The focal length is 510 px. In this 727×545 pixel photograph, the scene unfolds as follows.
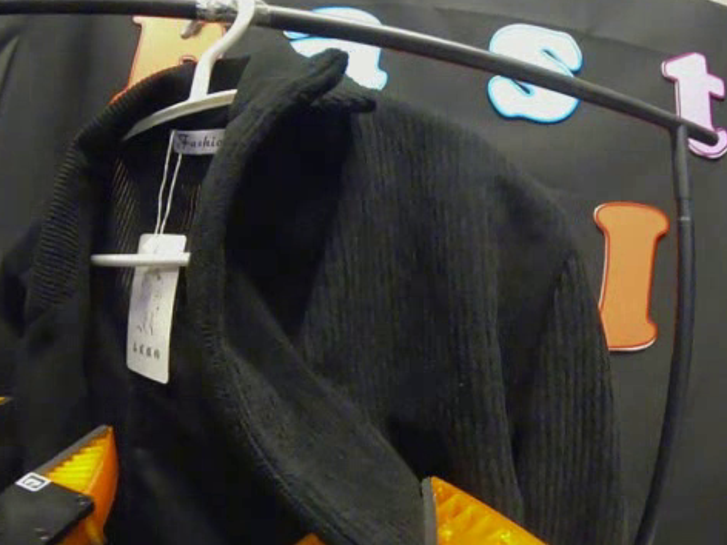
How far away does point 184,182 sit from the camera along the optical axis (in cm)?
28.8

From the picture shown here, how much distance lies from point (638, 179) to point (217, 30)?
0.938 metres

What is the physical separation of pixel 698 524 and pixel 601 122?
1071 mm

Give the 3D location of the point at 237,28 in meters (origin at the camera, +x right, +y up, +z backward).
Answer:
(-0.081, 0.169, -0.264)

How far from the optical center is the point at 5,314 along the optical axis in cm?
29.9

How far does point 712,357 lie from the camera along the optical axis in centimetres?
84.0

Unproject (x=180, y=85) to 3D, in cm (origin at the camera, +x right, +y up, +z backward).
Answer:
(-11.7, 13.1, -27.4)

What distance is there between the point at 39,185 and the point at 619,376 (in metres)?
1.218

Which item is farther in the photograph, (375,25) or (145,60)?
(145,60)

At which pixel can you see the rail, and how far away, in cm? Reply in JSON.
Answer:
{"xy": [492, 60], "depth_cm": 32.9}

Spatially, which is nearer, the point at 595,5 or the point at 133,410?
the point at 133,410

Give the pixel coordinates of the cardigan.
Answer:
[399,299]

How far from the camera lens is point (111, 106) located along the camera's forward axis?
0.879 feet

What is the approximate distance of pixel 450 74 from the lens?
882 millimetres

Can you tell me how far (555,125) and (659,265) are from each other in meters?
0.385

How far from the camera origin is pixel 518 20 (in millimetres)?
884

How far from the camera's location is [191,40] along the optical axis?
2.860ft

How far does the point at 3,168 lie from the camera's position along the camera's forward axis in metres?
0.790

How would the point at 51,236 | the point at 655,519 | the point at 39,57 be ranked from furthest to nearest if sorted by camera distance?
the point at 39,57 > the point at 655,519 > the point at 51,236
